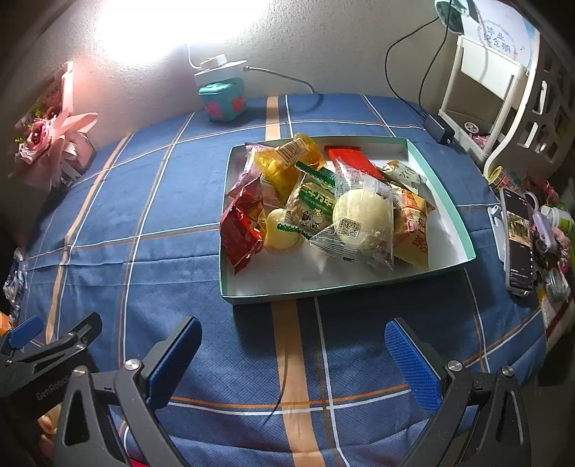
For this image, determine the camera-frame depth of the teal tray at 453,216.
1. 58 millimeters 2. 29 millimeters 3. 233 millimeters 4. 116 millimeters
3.
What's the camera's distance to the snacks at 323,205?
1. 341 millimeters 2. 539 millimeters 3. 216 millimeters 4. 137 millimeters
3.
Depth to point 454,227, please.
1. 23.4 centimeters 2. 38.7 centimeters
1.
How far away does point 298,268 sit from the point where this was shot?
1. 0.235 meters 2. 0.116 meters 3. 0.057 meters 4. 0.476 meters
1.
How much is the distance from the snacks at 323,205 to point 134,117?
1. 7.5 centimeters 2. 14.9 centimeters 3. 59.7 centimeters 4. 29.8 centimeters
3.
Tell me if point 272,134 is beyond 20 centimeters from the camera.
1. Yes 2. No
1.
